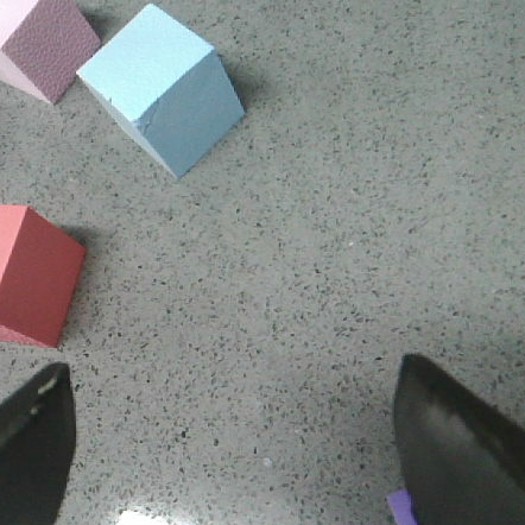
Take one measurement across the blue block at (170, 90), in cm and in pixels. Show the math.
True size: about 8.2 cm
Endpoints: (116, 36), (219, 138)
Apparent size = sqrt((219 - 116)^2 + (138 - 36)^2) = 145 px
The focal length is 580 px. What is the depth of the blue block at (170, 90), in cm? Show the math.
Distance from the camera = focal length * true size / apparent size = 580 * 8.2 / 145 = 32.8 cm
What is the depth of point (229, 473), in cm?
28.2
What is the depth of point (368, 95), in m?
0.34
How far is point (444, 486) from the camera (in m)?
0.09
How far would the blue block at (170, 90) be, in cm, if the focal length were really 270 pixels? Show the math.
Distance from the camera = focal length * true size / apparent size = 270 * 8.2 / 145 = 15.3 cm
